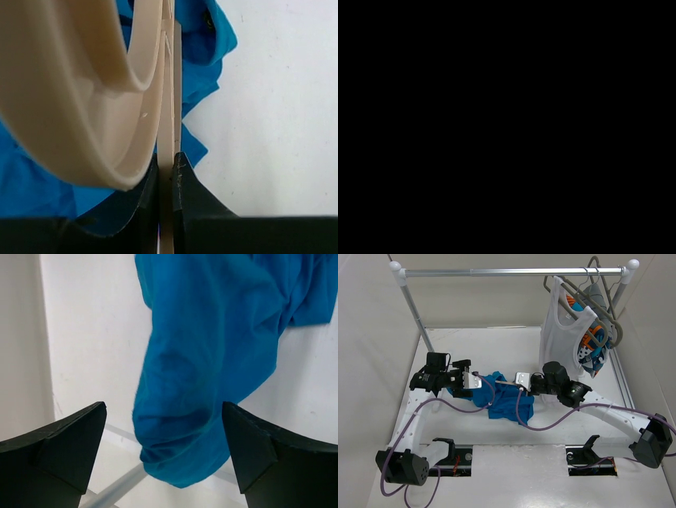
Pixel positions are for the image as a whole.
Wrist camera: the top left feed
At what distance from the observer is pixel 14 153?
0.899 feet

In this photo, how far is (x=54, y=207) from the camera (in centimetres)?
27.4

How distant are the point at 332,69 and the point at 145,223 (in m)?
0.521

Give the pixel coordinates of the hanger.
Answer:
(165,69)

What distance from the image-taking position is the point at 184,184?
10.2cm

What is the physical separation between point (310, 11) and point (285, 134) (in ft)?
0.714

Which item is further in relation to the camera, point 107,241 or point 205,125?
point 205,125

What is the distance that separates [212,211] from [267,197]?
35.5 centimetres

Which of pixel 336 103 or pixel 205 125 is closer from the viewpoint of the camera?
pixel 205 125

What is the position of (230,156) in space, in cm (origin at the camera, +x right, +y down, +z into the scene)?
(7.7, 3.6, 39.2)

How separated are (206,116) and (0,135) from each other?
0.221 metres

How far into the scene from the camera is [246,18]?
0.437m

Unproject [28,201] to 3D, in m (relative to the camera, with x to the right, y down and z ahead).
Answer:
(-0.115, 0.061, 0.265)

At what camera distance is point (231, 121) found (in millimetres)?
400

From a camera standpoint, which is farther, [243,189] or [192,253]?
[243,189]

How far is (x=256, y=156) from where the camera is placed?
0.410 meters

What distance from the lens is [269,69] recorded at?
44.1 cm

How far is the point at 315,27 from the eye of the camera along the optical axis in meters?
0.497
